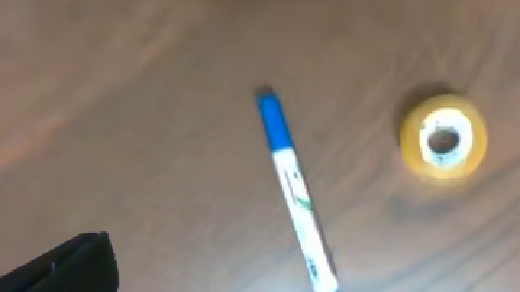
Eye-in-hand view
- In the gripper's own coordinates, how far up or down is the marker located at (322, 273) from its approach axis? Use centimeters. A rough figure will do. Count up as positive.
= -16
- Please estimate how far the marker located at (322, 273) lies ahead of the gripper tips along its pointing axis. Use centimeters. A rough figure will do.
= 16
